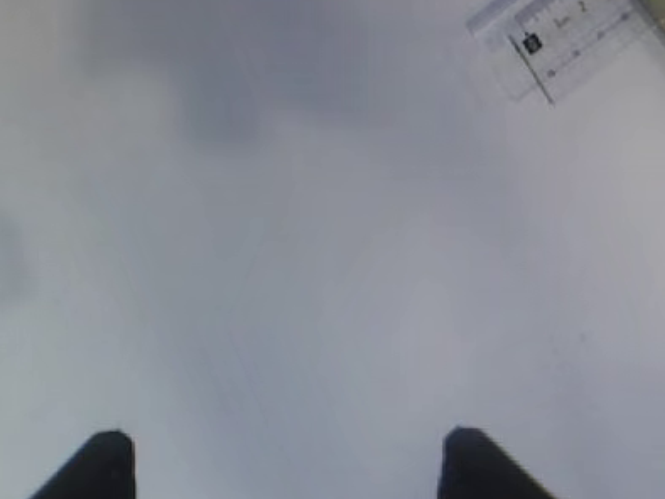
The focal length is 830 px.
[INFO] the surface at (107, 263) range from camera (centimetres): 24
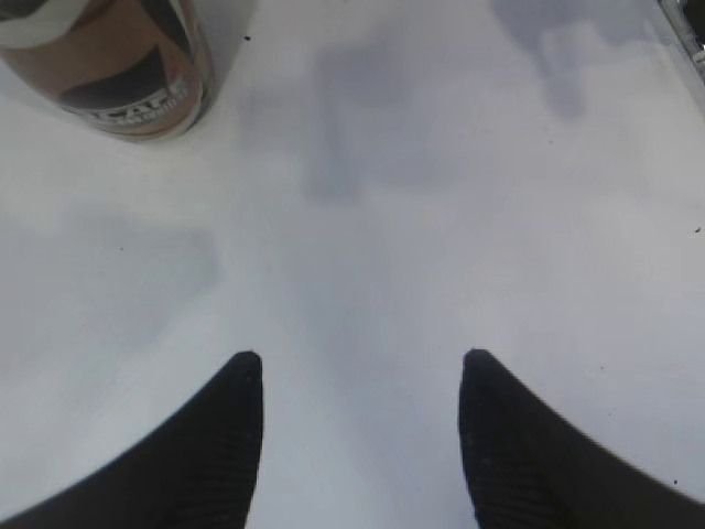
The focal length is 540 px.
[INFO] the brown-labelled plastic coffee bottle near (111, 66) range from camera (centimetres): 14
